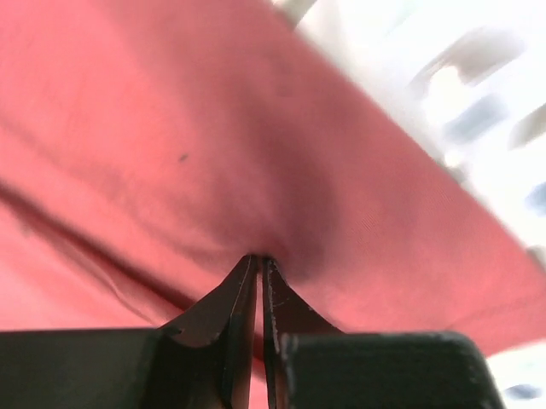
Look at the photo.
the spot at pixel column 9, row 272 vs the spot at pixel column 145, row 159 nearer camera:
The spot at pixel column 145, row 159.
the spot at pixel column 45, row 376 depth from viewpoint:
1.2 in.
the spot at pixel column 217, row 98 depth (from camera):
4.4 in.
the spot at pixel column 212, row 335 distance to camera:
2.6 in.
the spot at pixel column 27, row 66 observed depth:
4.5 in.
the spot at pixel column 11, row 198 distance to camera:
5.8 in.
